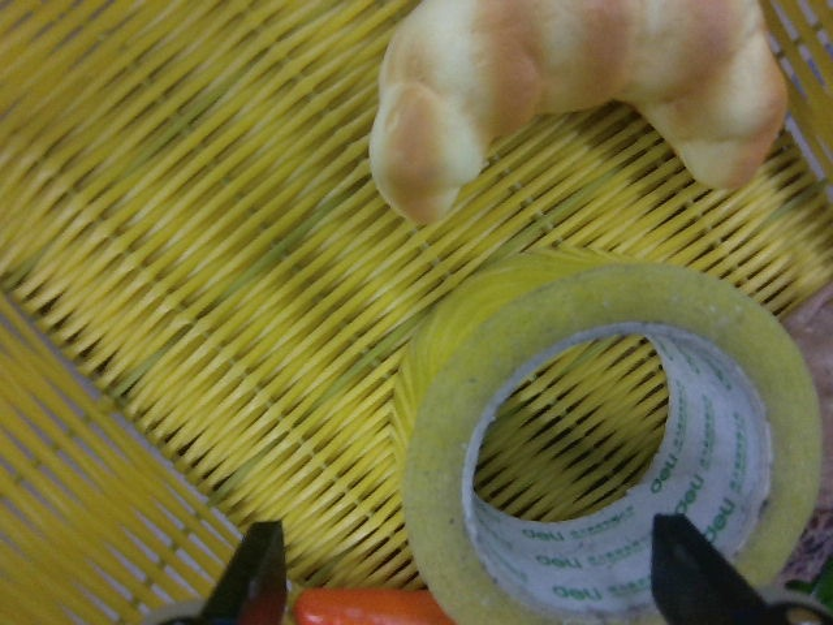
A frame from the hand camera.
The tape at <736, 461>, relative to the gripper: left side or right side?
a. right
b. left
a.
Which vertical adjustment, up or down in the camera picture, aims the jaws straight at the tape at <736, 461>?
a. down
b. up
b.
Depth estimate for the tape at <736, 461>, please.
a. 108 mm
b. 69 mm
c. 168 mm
c.
